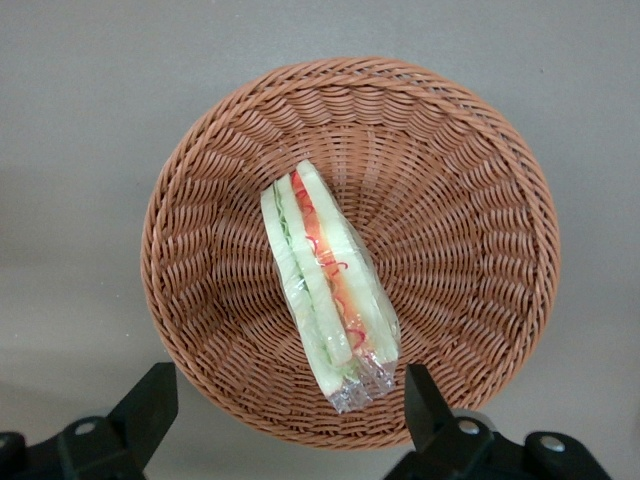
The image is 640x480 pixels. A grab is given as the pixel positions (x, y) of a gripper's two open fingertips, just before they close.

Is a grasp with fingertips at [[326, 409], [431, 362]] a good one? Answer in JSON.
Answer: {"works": false, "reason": "off_balance"}

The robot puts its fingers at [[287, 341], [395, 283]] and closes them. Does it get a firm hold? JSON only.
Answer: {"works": true}

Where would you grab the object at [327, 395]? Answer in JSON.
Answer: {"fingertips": [[288, 349], [383, 269]]}

